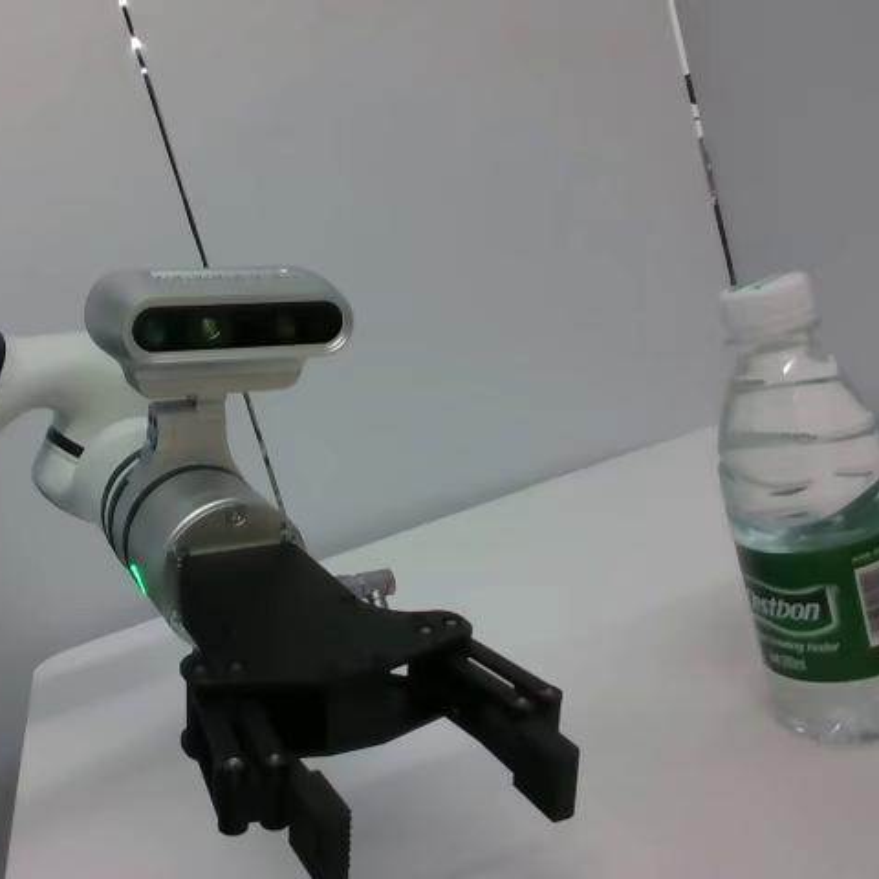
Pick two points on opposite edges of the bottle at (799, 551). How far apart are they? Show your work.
Physical size ≈ 18.0 cm
Opposite edges: (799, 273), (799, 733)
Apparent size = 733 - 273 = 460 px
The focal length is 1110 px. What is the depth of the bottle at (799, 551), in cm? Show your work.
Depth = focal length * physical size / apparent size = 1110 * 18.0 / 460 = 43.4 cm
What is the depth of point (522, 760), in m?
0.313
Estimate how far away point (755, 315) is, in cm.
40.3
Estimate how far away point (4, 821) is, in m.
0.883
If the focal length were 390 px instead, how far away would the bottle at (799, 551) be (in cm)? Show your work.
Depth = focal length * physical size / apparent size = 390 * 18.0 / 460 = 15.3 cm
